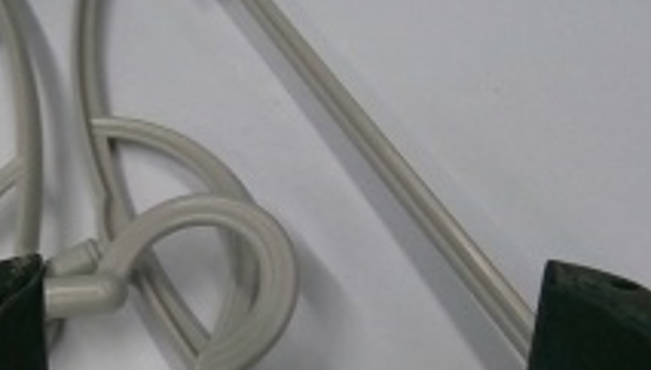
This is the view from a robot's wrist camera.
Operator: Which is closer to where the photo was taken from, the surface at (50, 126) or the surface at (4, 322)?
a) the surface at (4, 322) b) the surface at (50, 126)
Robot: a) the surface at (4, 322)
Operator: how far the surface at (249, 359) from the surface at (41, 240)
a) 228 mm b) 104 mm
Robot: b) 104 mm
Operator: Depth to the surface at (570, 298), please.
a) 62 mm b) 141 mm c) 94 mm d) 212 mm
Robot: c) 94 mm
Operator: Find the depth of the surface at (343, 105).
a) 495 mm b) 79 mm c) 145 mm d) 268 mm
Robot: d) 268 mm
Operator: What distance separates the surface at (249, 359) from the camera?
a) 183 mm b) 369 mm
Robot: a) 183 mm
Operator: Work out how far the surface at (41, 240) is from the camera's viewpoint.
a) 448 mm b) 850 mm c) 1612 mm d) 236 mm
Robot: d) 236 mm
